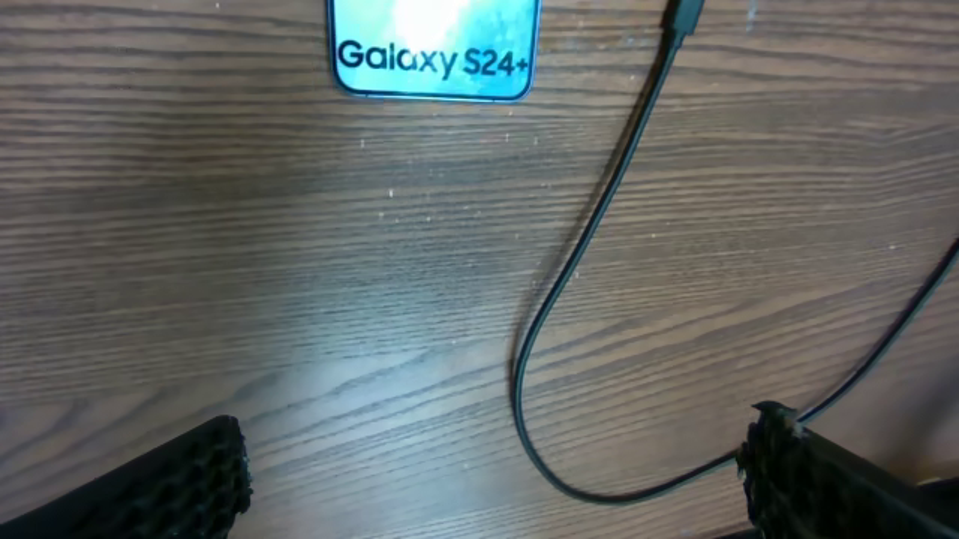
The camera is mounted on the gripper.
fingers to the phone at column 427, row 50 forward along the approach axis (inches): 4.8
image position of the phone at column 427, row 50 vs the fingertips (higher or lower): higher
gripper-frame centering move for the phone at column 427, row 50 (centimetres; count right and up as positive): (-1.9, 6.7)
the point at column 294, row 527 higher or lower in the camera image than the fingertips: lower
